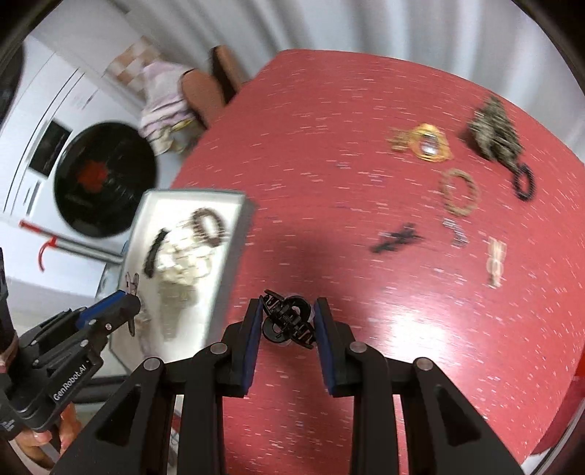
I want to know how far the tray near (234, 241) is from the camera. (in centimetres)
25.1 centimetres

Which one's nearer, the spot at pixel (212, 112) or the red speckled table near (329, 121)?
The red speckled table near (329, 121)

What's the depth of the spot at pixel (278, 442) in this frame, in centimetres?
19.5 centimetres

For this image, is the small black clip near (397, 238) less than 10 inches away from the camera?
Yes

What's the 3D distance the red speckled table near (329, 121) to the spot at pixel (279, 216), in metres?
0.161 metres

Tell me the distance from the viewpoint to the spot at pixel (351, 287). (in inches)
8.6 inches

